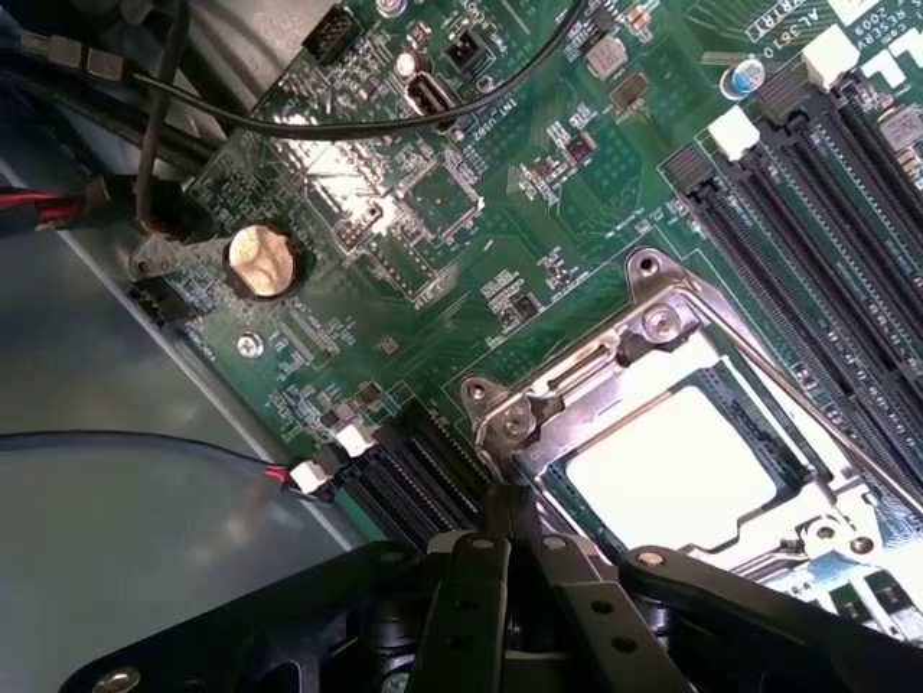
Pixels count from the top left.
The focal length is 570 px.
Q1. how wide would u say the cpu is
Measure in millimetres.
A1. 43 millimeters

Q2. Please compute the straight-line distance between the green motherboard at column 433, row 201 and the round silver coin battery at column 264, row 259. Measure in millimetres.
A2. 50 millimeters

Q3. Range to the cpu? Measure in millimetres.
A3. 148 millimeters

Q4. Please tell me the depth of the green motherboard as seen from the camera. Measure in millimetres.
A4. 148 millimeters

